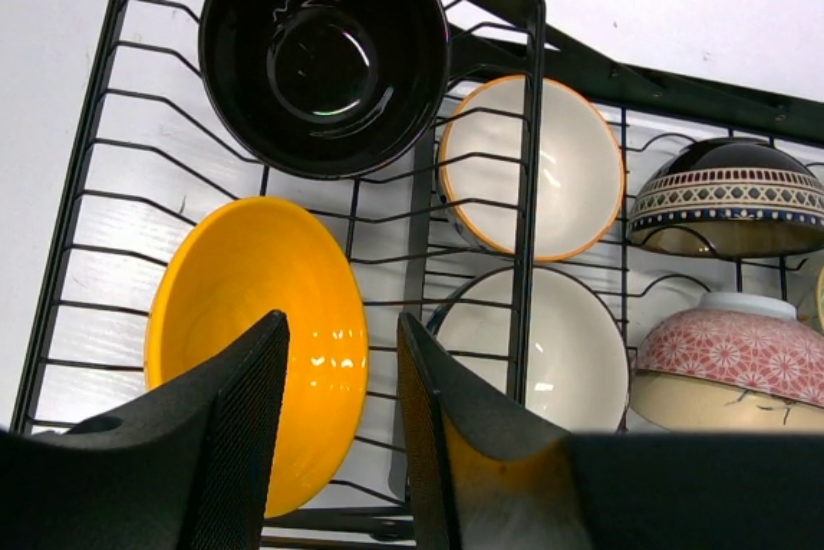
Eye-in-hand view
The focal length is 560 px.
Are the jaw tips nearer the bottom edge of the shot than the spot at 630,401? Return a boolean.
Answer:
false
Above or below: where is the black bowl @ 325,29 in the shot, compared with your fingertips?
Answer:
above
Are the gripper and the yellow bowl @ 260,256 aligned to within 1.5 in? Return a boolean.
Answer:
false
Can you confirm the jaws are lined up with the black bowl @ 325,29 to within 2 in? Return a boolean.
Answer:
true
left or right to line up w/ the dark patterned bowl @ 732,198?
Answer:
right
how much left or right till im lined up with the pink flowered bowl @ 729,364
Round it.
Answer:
right 8 in
